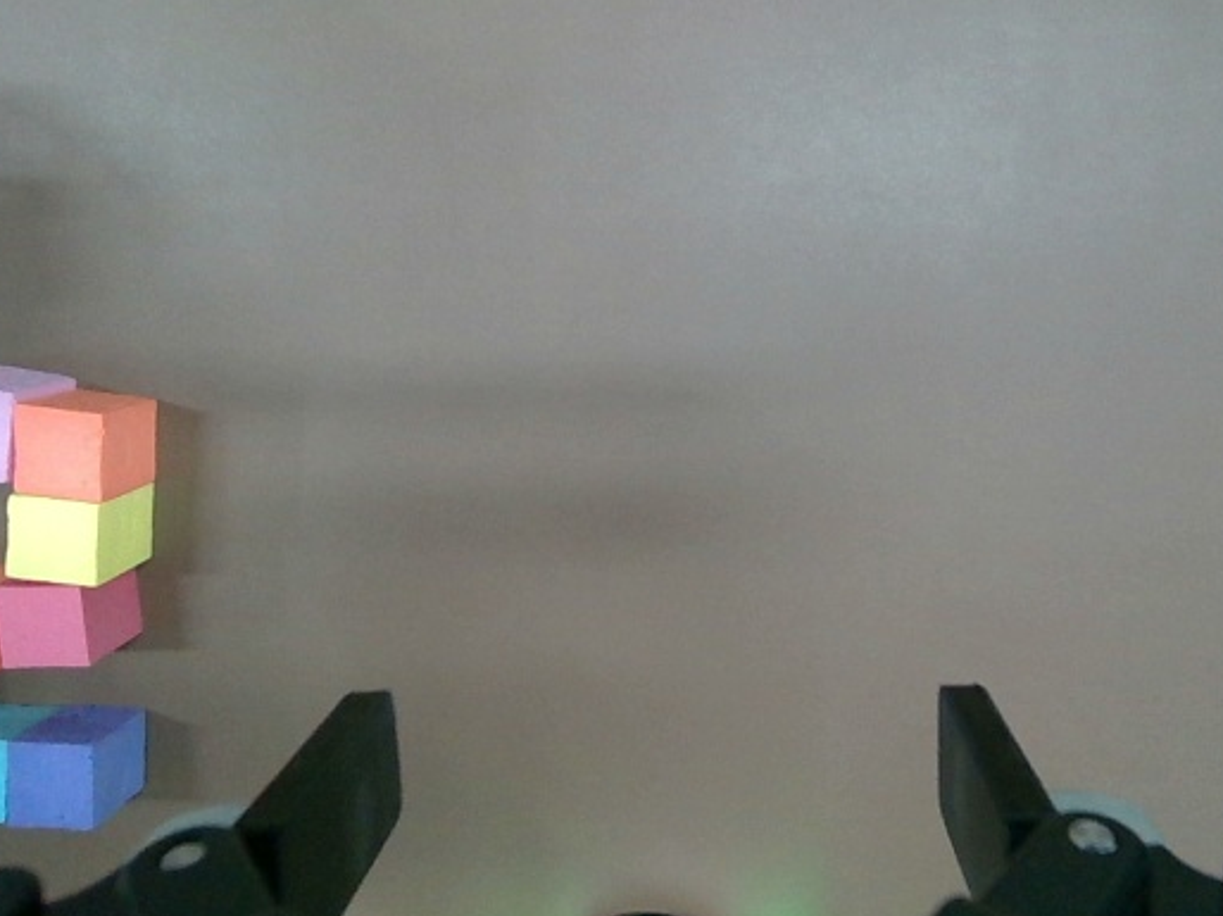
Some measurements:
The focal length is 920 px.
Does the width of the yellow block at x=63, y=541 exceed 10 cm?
No

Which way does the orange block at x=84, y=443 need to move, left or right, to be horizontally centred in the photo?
right

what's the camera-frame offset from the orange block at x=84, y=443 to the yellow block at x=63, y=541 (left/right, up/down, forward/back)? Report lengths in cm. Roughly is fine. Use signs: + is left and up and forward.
[2, -7, 1]

